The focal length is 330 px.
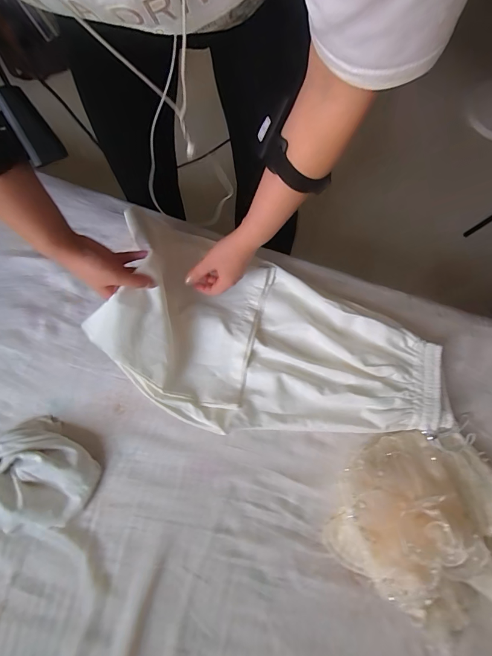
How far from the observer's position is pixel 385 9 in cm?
19.5

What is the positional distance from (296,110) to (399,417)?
43.3 cm

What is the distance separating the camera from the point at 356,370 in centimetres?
53.4

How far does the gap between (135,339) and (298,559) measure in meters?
0.406

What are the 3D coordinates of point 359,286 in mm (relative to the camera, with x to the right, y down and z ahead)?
(211, -77, 620)

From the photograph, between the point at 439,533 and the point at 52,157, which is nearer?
the point at 52,157

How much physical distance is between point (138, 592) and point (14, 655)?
0.578 ft

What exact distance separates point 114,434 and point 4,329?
0.260 m

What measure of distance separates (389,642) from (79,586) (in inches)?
17.61

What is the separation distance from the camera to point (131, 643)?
45.6 centimetres

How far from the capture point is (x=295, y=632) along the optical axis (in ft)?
1.571

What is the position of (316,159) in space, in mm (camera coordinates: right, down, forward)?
(68, -163, 322)

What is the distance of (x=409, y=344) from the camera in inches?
21.43

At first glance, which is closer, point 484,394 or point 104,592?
point 104,592

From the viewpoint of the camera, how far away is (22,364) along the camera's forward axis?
21.56 inches

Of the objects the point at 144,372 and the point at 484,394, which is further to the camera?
the point at 484,394

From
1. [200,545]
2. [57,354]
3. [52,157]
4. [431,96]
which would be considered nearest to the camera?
[52,157]

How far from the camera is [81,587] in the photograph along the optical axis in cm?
47.8

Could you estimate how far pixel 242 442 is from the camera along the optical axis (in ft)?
1.750

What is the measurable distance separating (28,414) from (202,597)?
383 mm

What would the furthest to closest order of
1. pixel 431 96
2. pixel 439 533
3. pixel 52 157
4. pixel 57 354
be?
pixel 431 96 → pixel 57 354 → pixel 439 533 → pixel 52 157

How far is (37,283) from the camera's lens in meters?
0.575

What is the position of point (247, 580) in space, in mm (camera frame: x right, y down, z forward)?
(2, 372, 491)
